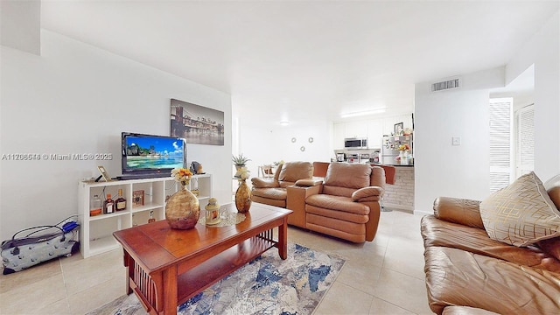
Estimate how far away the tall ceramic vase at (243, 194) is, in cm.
184.8
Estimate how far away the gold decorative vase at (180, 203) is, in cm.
141.0
